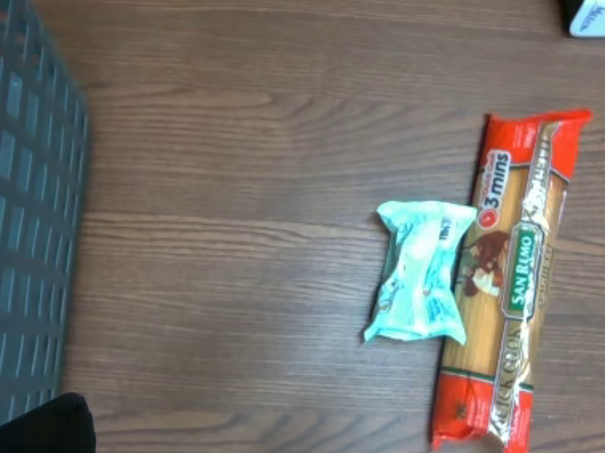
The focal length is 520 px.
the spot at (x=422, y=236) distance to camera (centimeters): 42.5
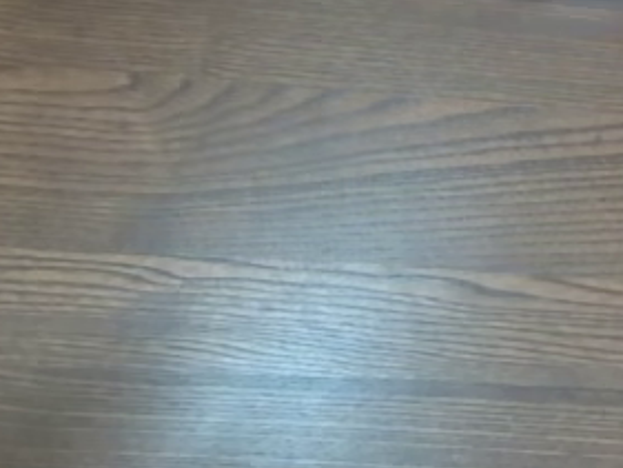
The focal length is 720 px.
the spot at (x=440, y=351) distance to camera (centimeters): 46.0
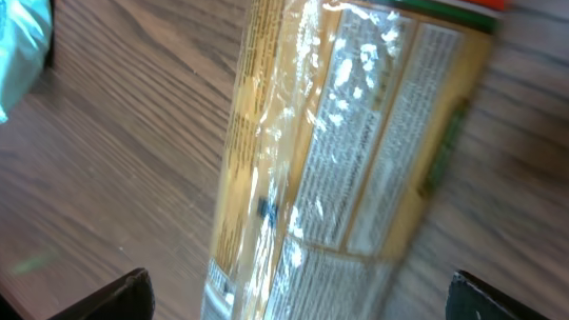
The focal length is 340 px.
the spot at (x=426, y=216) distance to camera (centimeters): 12.8
